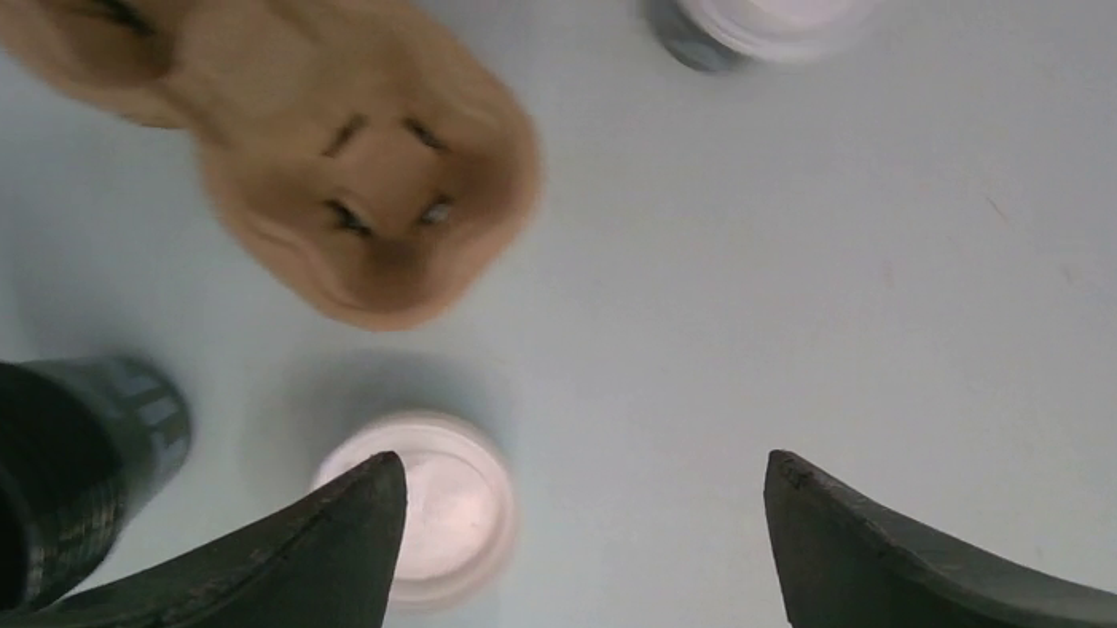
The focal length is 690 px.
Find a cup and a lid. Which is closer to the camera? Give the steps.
Cup: at (50, 439), depth ≈ 20.8 cm
Lid: at (459, 537), depth ≈ 32.4 cm
Comparison: 20.8 < 32.4
Closer to the camera: cup
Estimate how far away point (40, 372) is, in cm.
23.1
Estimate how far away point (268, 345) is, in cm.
32.3
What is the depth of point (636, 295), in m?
0.341
